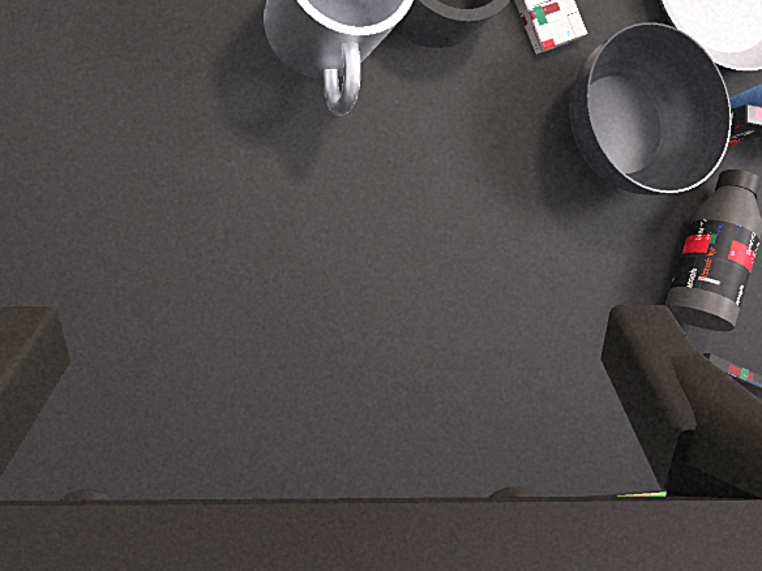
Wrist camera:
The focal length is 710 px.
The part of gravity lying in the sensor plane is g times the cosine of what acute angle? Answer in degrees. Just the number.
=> 72
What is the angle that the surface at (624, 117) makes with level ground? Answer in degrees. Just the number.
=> 0
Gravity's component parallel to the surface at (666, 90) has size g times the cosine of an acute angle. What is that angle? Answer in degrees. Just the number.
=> 43
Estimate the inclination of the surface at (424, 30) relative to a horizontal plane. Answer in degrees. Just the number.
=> 90
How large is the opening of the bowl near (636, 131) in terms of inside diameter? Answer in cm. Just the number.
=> 11.8
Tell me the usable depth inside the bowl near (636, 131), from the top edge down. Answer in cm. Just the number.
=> 4.7
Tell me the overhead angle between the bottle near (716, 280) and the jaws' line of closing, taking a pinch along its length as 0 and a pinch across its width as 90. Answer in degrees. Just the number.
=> 67
